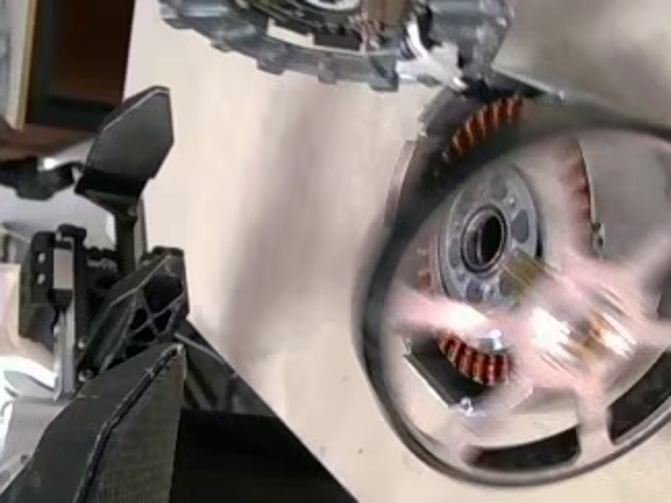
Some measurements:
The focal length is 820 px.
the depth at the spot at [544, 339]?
Roughly 17.5 centimeters from the viewpoint.
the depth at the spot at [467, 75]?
Roughly 21.9 centimeters from the viewpoint.
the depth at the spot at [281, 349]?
Roughly 40.1 centimeters from the viewpoint.
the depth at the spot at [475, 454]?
Roughly 18.8 centimeters from the viewpoint.
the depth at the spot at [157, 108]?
Roughly 32.6 centimeters from the viewpoint.
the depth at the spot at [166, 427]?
Roughly 9.6 centimeters from the viewpoint.
